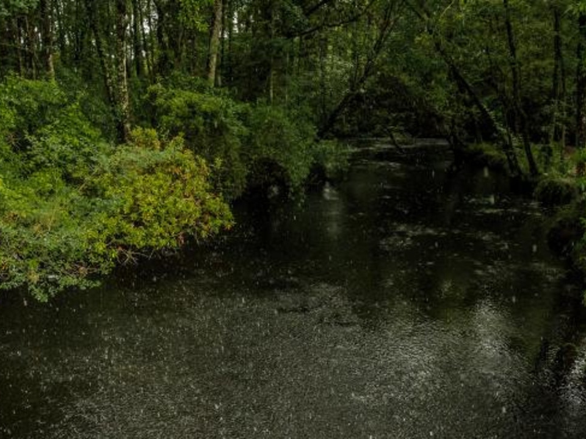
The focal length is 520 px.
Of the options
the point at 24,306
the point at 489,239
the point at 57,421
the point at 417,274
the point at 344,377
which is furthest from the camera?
the point at 489,239

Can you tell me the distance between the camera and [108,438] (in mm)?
9758

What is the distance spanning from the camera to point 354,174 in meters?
37.5

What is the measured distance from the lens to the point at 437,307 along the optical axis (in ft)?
53.0

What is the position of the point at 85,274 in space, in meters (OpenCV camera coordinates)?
(-6.05, 1.61, 14.82)

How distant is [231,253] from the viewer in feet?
68.2

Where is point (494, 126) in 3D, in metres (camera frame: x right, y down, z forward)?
(13.00, -6.04, 34.76)

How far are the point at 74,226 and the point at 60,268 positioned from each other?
1371 millimetres

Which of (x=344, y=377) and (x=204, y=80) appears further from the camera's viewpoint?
(x=204, y=80)

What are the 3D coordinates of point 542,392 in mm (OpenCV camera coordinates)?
(5497, 3834, 11898)

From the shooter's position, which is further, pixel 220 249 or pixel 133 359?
pixel 220 249

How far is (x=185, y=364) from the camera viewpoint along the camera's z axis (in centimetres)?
1247

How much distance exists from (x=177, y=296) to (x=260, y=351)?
14.5ft

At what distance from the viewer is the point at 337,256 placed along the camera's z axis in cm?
2062

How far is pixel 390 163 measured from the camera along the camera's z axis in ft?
141

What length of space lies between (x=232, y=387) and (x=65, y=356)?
4.44 metres

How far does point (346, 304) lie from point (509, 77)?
25474 millimetres

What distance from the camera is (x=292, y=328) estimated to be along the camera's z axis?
14.6 metres

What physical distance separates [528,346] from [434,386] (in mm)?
3523

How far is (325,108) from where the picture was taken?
37.4 metres

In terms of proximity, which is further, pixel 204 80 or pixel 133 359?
pixel 204 80

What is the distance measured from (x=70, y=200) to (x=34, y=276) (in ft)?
15.6

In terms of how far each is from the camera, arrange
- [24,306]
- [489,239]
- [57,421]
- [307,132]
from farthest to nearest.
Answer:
[307,132] → [489,239] → [24,306] → [57,421]
